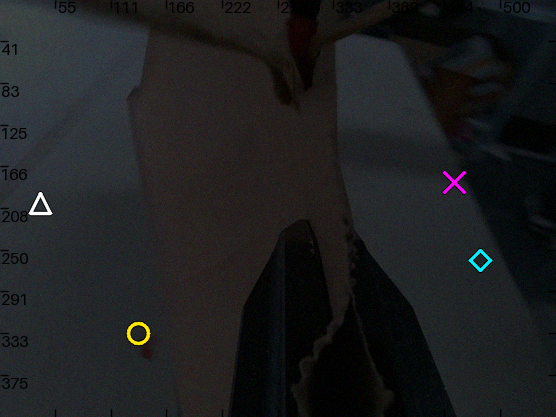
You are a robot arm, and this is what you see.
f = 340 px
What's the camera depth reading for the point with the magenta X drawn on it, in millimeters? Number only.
340
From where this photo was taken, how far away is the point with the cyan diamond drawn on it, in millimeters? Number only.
272
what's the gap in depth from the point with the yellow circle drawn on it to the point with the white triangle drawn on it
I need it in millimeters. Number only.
49
